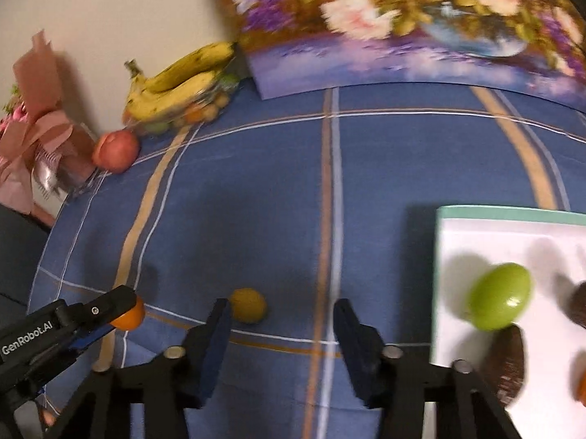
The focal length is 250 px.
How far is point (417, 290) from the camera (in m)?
0.148
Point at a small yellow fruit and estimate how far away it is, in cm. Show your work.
Location: (247, 305)
Opposite edges: (244, 288), (253, 324)
Apparent span = sqrt((253 - 244)**2 + (324 - 288)**2) = 37 px
True span ~ 2.6 cm
Distance from the camera = focal length * true span / apparent span = 250 * 2.6 / 37 = 17.6 cm
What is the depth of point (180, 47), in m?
0.303
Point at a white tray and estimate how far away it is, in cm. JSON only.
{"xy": [486, 215], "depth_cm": 12.9}
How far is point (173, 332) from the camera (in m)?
0.194
